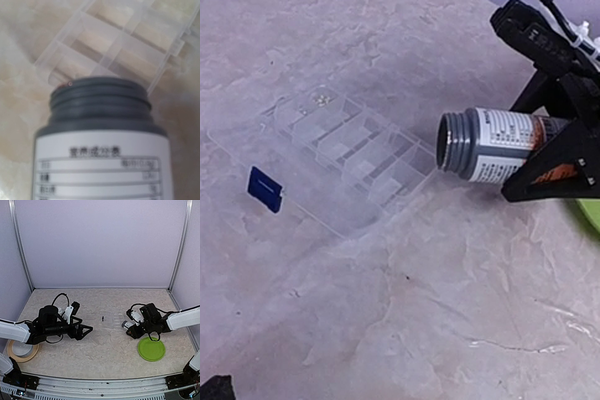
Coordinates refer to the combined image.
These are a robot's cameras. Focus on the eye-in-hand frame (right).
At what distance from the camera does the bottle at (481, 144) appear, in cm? The camera sees the bottle at (481, 144) at a depth of 28.7cm.
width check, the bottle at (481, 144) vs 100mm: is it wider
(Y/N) N
